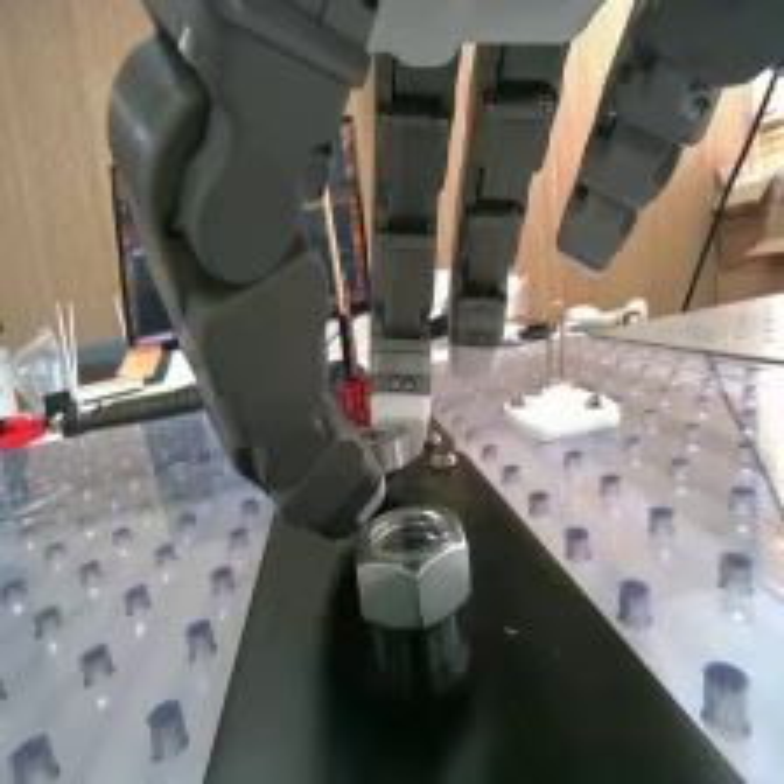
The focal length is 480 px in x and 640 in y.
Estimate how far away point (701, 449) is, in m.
0.164
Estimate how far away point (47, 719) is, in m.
0.100
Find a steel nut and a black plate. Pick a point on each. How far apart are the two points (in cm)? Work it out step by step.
Steel nut: pixel (414, 579), depth: about 7.4 cm
Black plate: pixel (544, 673), depth: about 7.8 cm
Difference in the image plane: about 2.5 cm
Depth difference = 7.8 - 7.4 = 0.4 cm
Distance = sqrt(difference in the image plane^2 + depth difference^2) = sqrt(2.5^2 + 0.4^2) = 2.5 cm
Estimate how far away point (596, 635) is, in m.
0.084
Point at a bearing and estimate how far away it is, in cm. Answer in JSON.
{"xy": [397, 446], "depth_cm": 14.5}
